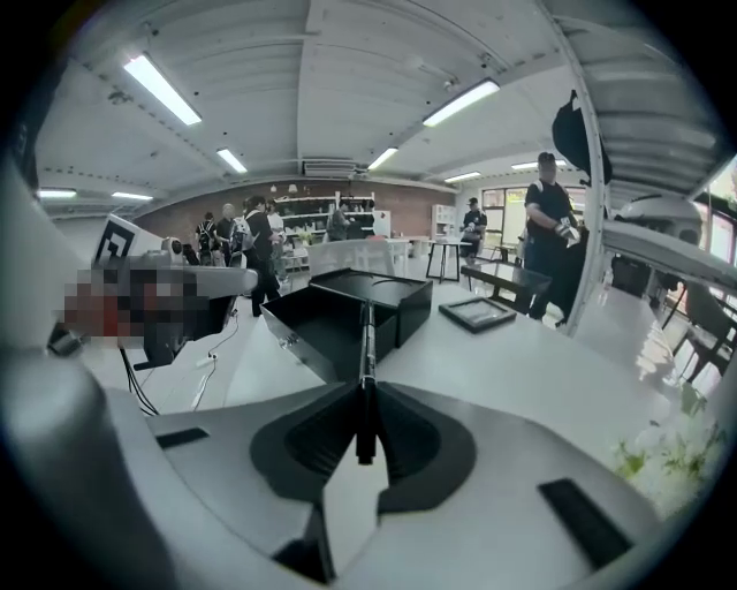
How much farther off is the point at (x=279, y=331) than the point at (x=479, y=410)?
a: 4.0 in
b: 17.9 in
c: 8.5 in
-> c
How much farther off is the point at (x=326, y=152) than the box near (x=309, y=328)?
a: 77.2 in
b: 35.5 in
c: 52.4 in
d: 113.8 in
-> d
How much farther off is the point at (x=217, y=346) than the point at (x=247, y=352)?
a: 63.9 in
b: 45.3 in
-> b
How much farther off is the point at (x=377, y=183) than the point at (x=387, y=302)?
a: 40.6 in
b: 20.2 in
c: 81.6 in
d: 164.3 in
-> d
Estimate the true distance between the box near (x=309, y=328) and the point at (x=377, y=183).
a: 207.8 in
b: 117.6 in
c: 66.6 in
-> a
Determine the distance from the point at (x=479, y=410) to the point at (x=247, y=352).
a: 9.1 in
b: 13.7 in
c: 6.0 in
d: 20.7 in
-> b
